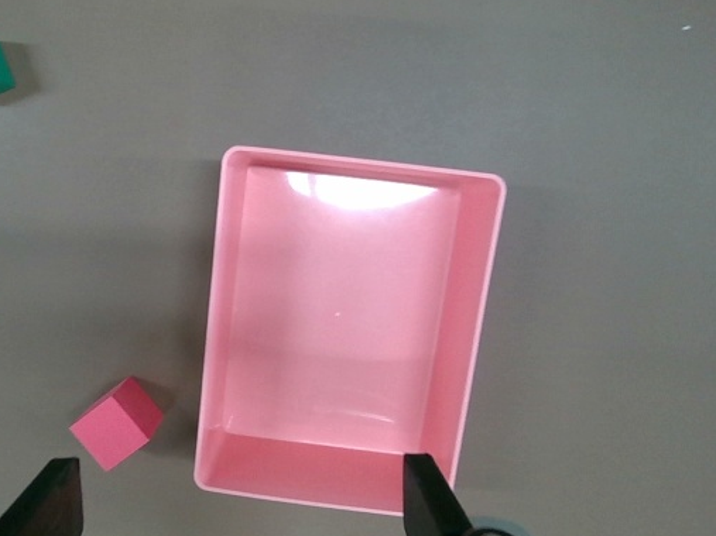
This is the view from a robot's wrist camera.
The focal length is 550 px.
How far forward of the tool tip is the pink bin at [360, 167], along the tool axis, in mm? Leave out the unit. 346
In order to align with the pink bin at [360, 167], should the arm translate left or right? right
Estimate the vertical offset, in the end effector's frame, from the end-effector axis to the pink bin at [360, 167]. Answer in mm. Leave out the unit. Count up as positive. 110
